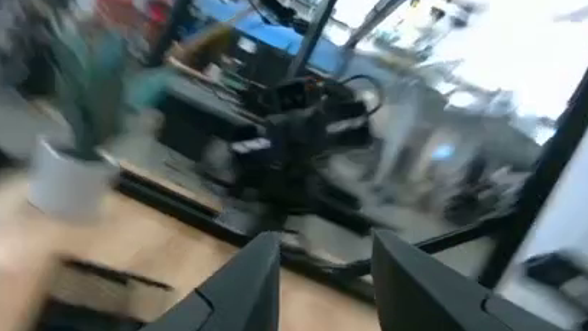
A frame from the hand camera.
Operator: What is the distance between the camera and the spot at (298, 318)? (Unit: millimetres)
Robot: 500
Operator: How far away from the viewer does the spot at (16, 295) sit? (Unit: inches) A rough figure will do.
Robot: 14
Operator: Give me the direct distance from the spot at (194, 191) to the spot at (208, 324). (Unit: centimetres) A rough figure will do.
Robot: 63
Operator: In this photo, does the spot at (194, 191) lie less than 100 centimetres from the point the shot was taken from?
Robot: Yes.
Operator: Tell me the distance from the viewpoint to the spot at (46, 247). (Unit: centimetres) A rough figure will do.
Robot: 42
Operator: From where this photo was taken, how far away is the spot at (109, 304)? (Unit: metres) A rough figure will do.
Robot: 0.38
